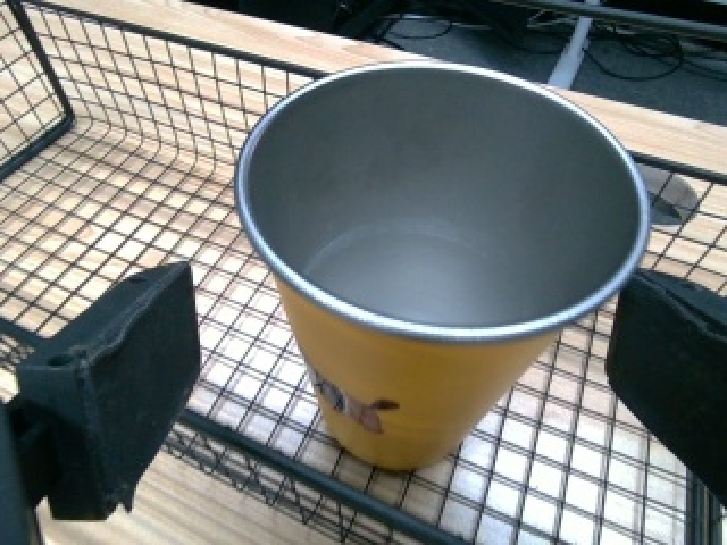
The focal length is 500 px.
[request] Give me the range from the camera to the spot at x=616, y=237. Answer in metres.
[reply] approximately 0.105m
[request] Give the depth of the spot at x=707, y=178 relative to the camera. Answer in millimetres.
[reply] approximately 170mm
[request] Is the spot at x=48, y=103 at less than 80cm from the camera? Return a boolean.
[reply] true
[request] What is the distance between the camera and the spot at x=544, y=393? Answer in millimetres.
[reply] approximately 196mm
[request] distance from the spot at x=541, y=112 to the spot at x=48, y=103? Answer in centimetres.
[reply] approximately 32.7cm
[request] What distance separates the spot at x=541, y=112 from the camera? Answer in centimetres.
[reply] approximately 12.6cm
